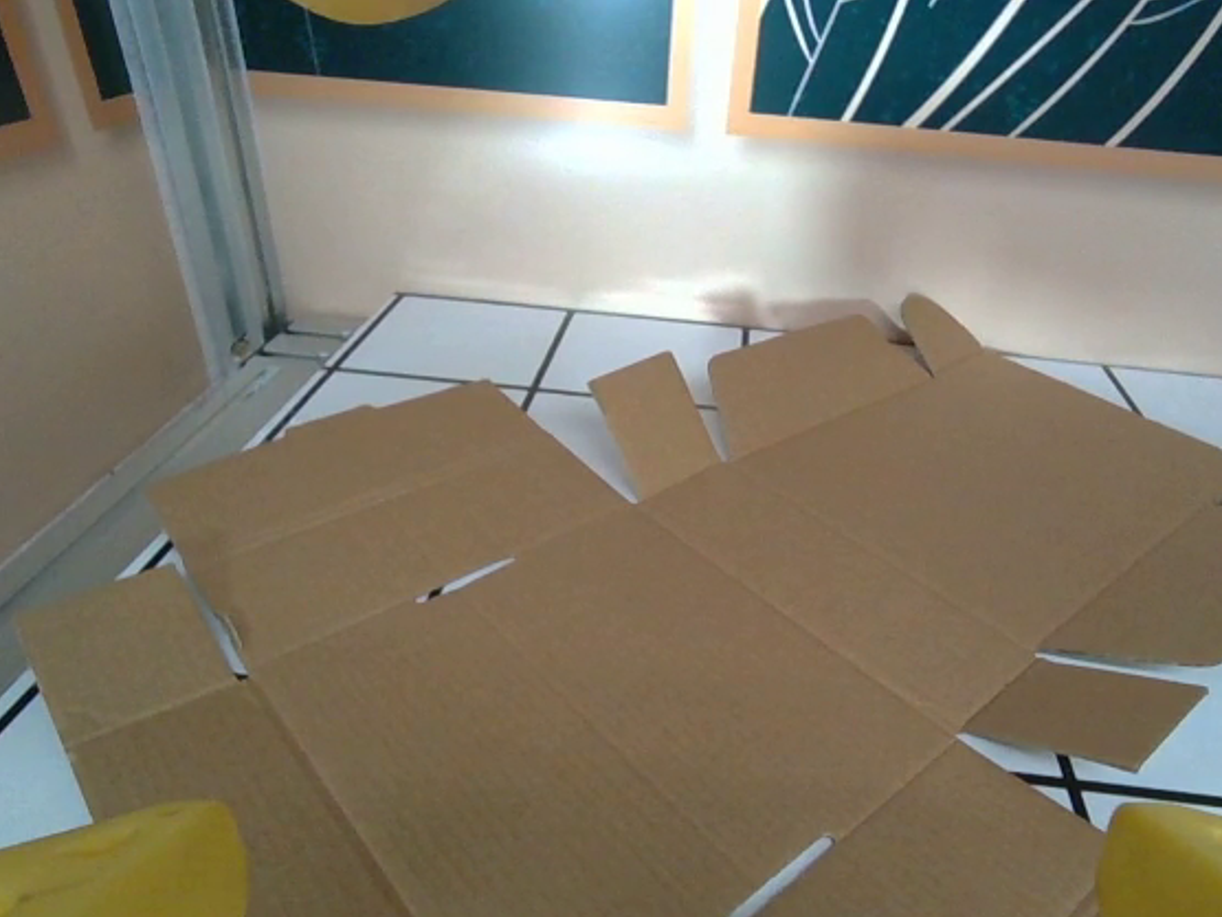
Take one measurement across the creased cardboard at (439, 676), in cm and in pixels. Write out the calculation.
Physical span ≈ 33.9 cm
Opposite edges: (40, 676), (1143, 676)
Span in the image = 1143 - 40 = 1103 px
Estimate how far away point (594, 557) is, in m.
0.315
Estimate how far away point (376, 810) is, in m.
0.223
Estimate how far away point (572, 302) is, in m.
0.495
